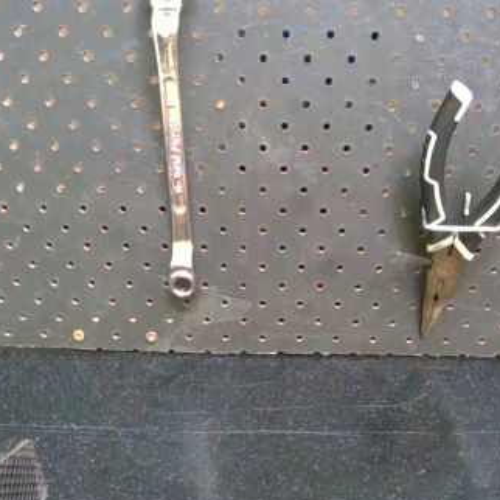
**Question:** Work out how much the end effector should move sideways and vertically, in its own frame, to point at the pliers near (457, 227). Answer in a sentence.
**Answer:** The sideways and vertical offset from the gripper's axis to the pliers near (457, 227) is 9.5cm to the right and 3.0cm down.

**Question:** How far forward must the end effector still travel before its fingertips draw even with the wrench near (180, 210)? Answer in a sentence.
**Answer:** The along-axis distance from the fingertips to the wrench near (180, 210) works out to 23.5cm.

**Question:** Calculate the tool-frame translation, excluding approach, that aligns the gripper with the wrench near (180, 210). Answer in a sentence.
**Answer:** Aligning the claw with the wrench near (180, 210) in the gripper's own frame takes 7.4cm to the left and 3.0cm down.

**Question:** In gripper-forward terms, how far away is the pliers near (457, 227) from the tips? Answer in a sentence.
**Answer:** Counting only the direction the gripper points, the pliers near (457, 227) are ahead of the jaw tips by 21.5cm.

